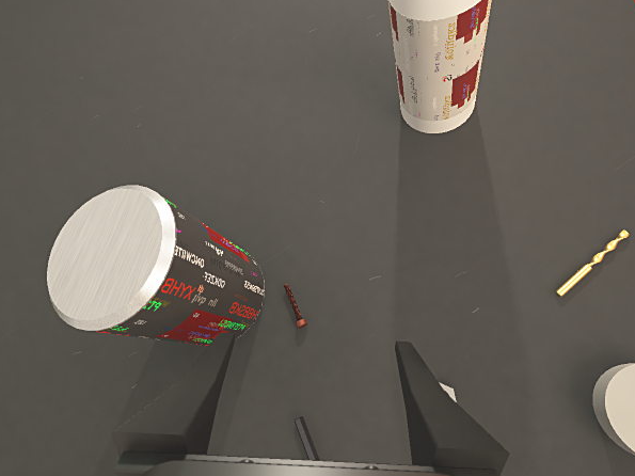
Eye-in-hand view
How far apart are the bolt at (295,307) and the hex key at (306,439) in real space, point to point, in inches?
Answer: 3.1 inches
Along the viewing direction, how far away is the can at (151,271), in inches?
Answer: 6.5 inches
How much farther away does the bolt at (295,307) sit than the bottle at (439,48), in inches?
Answer: 2.0 inches
From the camera, how far is the hex key at (306,439), in inches?
Answer: 8.7 inches
Check which of the cap at (631,408) and the surface at (317,108) is farther from the camera.
Answer: the surface at (317,108)
Distance of the surface at (313,294) from the lens, in inches?
Answer: 10.1 inches
Judging from the image, how far is the surface at (317,108) from the bottle at (439,48), in inches?
Answer: 5.1 inches
Report the depth value at the surface at (628,139). Answer in inches.
Answer: 9.1 inches
